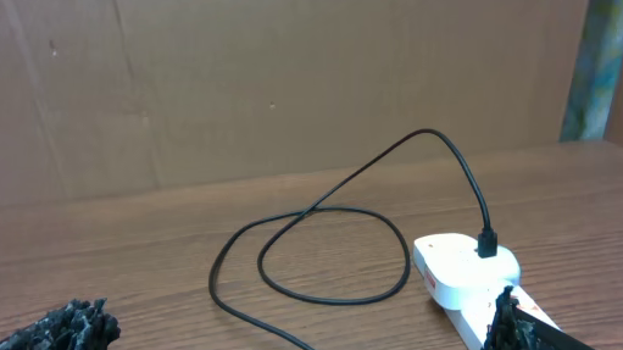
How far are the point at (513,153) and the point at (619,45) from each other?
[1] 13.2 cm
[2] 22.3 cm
2
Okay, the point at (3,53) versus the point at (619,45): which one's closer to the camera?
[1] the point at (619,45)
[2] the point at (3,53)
2
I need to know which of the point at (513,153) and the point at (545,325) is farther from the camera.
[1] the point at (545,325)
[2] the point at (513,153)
2
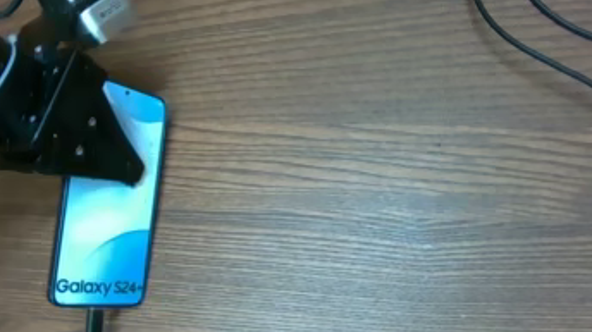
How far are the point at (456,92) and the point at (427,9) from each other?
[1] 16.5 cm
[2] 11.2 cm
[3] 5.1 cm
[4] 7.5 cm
4
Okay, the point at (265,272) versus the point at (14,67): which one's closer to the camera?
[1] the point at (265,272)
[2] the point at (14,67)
2
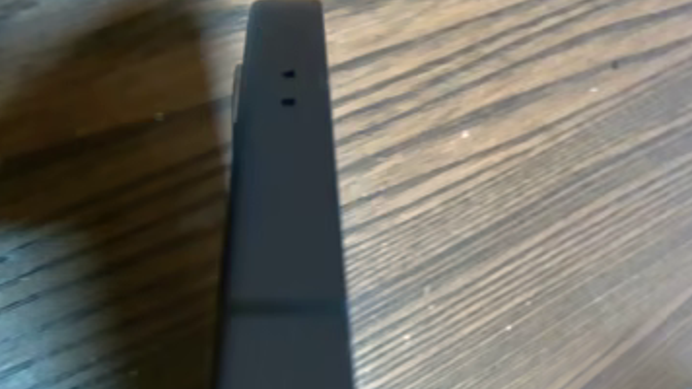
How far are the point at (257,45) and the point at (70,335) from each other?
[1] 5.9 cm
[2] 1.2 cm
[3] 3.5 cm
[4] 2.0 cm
1
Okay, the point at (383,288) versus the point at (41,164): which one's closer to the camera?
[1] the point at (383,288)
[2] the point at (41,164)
2
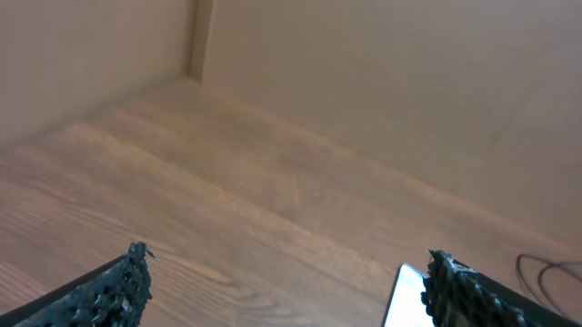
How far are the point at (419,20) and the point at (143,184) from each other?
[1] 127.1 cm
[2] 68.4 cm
2
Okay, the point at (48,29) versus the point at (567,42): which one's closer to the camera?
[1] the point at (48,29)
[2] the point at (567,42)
1
